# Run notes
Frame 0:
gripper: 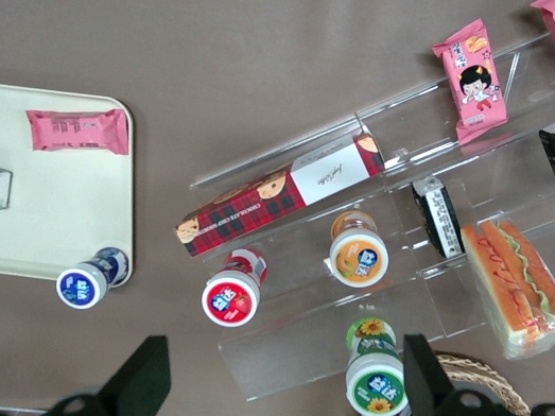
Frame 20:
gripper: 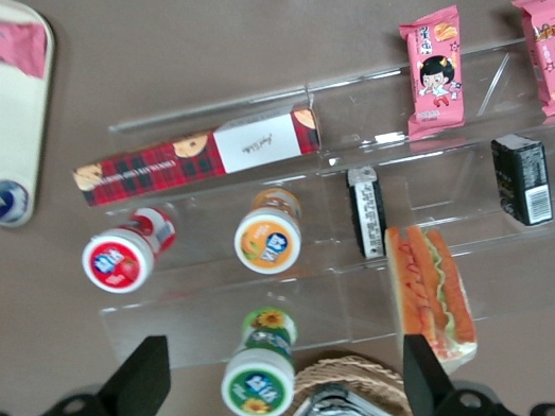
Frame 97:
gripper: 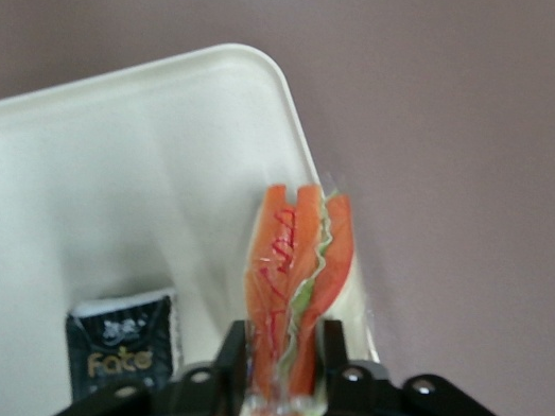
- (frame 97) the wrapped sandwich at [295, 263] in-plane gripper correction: 0.0 inches to the right, 0.9 inches up
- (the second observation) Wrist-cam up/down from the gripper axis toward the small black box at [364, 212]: up
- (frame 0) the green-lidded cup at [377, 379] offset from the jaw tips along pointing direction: 6.8 inches
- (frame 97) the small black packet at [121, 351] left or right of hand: left
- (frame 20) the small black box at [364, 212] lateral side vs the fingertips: right
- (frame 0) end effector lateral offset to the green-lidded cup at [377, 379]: 2.4 inches to the right
